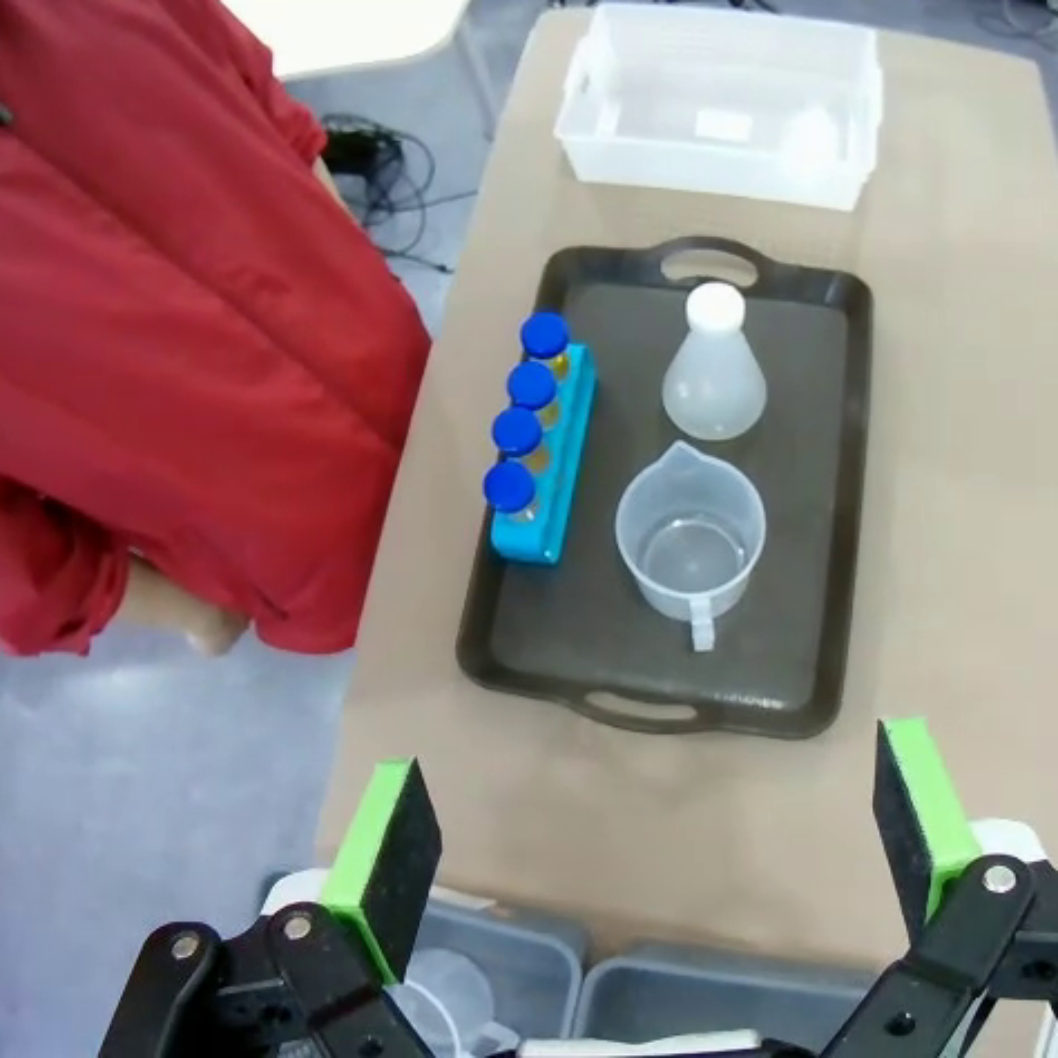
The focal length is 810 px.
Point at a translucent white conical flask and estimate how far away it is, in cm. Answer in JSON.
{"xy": [713, 389], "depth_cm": 58.8}
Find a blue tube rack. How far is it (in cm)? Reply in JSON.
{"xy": [530, 543], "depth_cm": 58.9}
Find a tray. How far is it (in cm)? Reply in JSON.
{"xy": [568, 635], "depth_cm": 62.1}
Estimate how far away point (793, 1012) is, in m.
0.51
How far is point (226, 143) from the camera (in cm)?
48.3
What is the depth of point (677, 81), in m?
0.76
